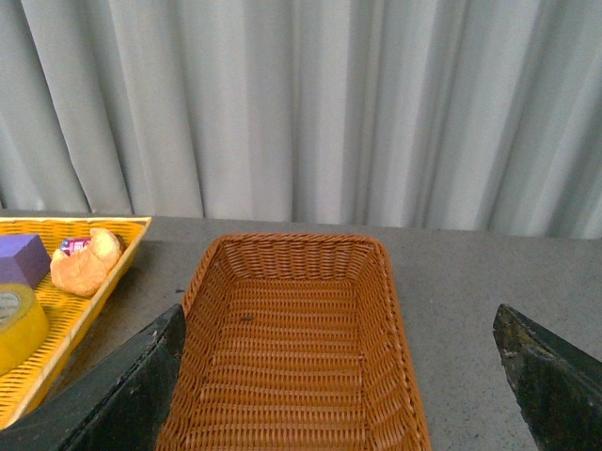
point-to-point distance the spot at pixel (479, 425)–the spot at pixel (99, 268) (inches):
19
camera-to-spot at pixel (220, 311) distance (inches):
19
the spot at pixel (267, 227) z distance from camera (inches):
28
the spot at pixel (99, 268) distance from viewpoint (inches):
20
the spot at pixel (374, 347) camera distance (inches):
16
